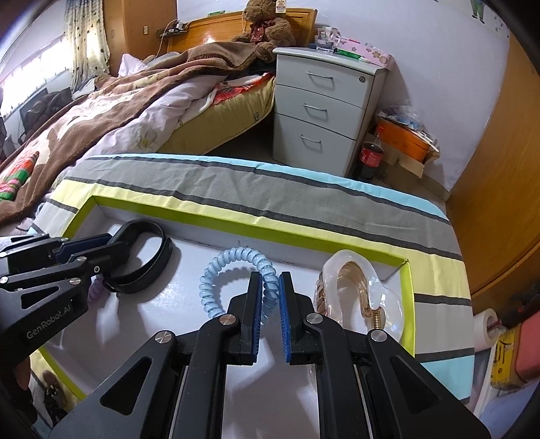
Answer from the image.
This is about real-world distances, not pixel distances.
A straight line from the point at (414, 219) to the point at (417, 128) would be 95.6 cm long.
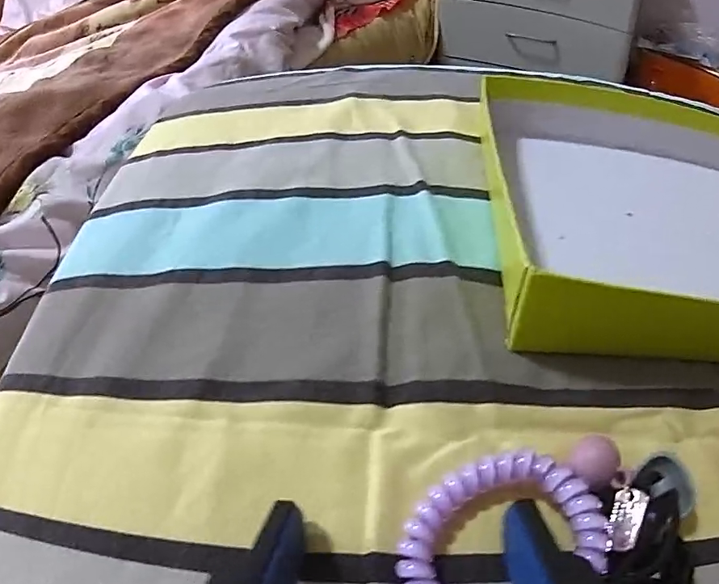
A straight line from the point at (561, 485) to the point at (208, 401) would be 10.5 cm long.
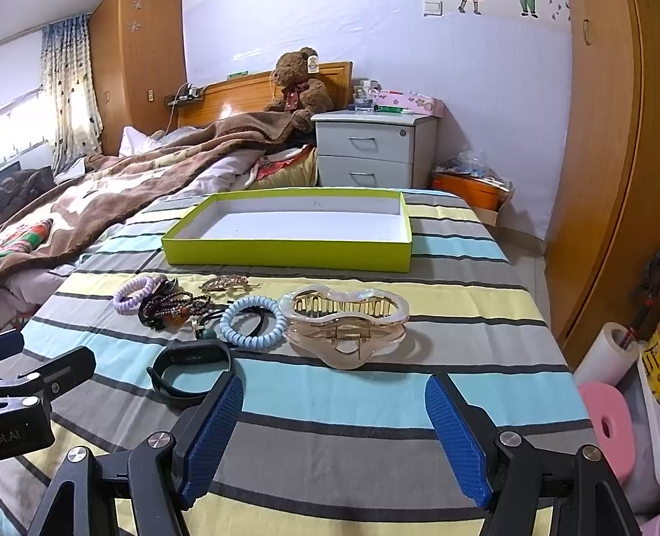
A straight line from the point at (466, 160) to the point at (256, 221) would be 115.0 cm long.
